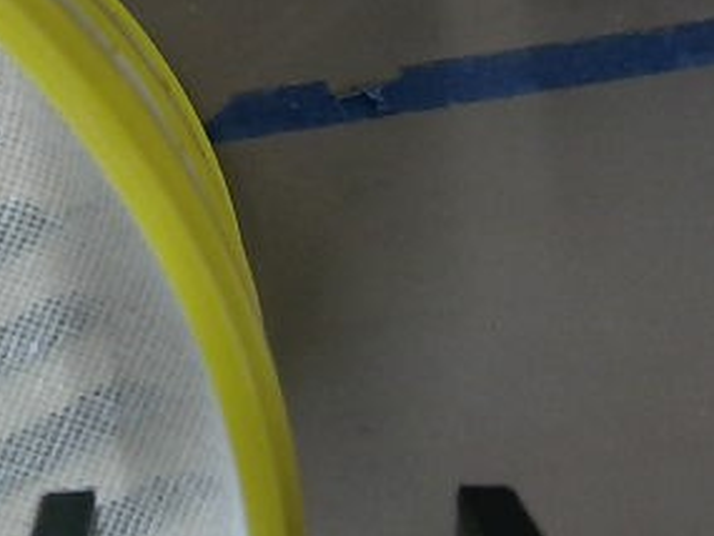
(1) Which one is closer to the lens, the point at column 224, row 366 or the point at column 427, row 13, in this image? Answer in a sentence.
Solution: In the depth comparison of the point at column 224, row 366 and the point at column 427, row 13, the closer one is the point at column 224, row 366.
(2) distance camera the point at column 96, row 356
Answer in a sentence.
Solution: From the viewpoint of this photo, the point at column 96, row 356 is 20.1 cm away.
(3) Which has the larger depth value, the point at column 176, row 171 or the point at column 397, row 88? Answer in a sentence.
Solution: Between the point at column 176, row 171 and the point at column 397, row 88, the one lying at greater depth is the point at column 397, row 88.
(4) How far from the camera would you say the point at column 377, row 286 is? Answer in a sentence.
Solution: The z-distance from the camera to the point at column 377, row 286 is 28.7 cm.
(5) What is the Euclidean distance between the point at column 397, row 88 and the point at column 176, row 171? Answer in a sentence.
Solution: The distance separating the point at column 397, row 88 and the point at column 176, row 171 is roughly 12.1 cm.
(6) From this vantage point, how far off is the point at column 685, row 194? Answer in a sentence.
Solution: The point at column 685, row 194 appears at a camera distance of 29.2 cm.
